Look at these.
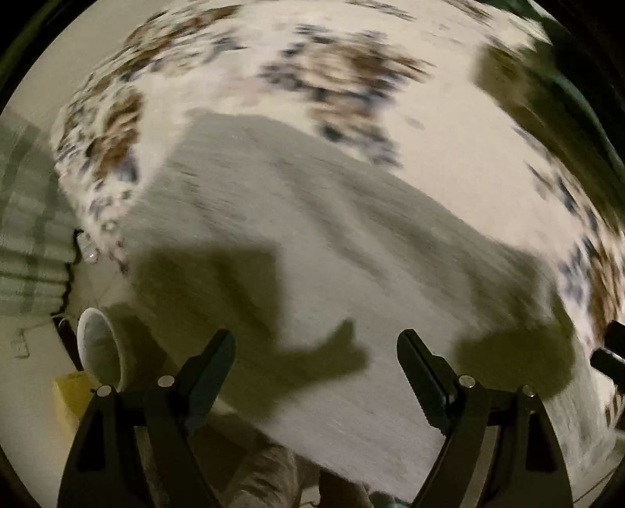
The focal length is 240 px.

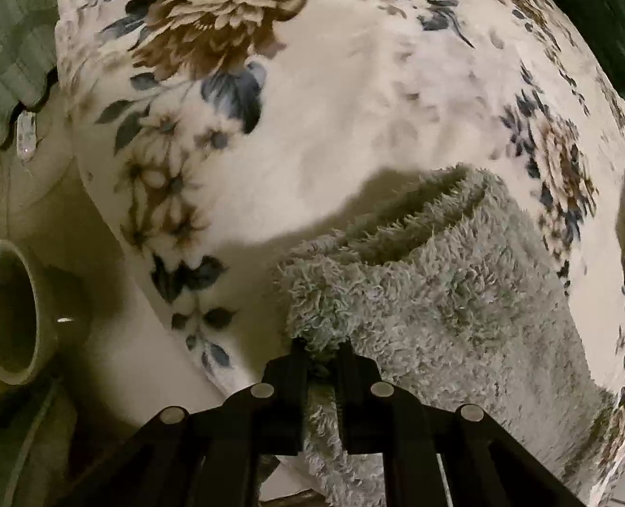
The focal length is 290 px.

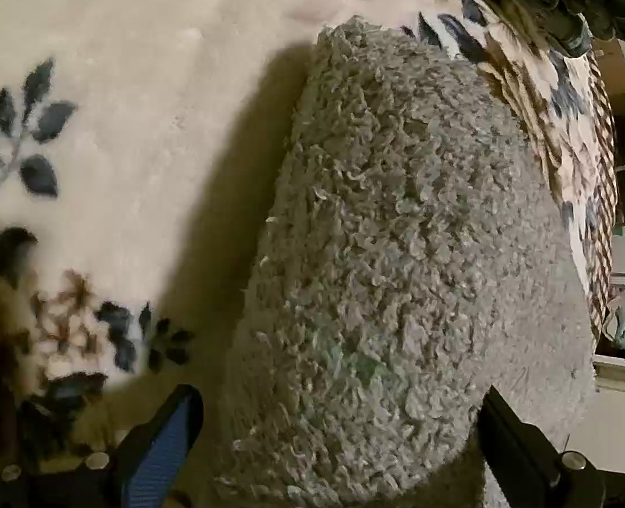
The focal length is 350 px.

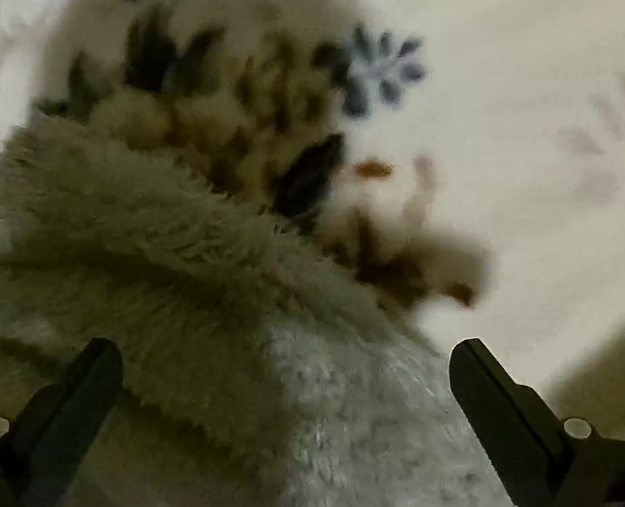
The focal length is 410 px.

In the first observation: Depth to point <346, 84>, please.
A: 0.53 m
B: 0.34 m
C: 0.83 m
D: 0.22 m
D: 0.22 m

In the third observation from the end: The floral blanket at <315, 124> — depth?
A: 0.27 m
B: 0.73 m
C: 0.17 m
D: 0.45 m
C: 0.17 m

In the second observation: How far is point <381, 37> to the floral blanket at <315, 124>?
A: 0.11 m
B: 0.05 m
A: 0.11 m

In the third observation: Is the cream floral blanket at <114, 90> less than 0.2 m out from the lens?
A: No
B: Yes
B: Yes

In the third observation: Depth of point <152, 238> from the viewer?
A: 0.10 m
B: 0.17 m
A: 0.10 m

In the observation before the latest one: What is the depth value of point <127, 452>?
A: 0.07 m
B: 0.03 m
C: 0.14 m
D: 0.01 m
A: 0.07 m

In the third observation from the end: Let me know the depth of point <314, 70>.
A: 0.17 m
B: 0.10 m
A: 0.17 m

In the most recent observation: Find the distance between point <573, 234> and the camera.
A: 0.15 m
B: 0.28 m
A: 0.15 m

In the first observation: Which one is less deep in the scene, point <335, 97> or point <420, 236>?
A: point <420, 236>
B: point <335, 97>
A: point <420, 236>

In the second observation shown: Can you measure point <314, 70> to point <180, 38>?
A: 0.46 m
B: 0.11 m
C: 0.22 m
B: 0.11 m

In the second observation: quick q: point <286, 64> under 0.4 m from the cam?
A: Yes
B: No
A: Yes

